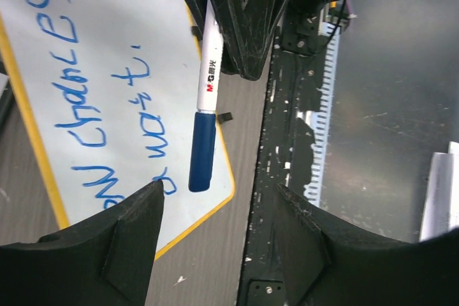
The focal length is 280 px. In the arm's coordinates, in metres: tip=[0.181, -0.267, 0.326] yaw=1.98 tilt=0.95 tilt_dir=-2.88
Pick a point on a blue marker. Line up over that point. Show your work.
Blue marker: pixel (212, 38)
Going straight down, the gripper lands at: (186, 178)
Error right in the picture: about -0.007 m, after correcting for the viewing angle (in raw pixels, the point is right of the landing spot)
Error up in the picture: about 0.070 m
Picture right, in the arm's axes = (cos(yaw), sin(yaw)) = (cos(1.98), sin(1.98)) = (-0.398, 0.917)
Picture up, in the arm's axes = (-sin(yaw), cos(yaw)) = (-0.917, -0.398)
Move = error right * picture right + error up * picture up = -0.007 * (-0.398, 0.917) + 0.070 * (-0.917, -0.398) = (-0.061, -0.034) m
New position = tip + move = (0.181, -0.267) + (-0.061, -0.034) = (0.120, -0.301) m
Length of the move = sqrt((-0.061)^2 + (-0.034)^2) = 0.070 m
Already lined up (within 0.02 m)? 0.070 >= 0.02, so no
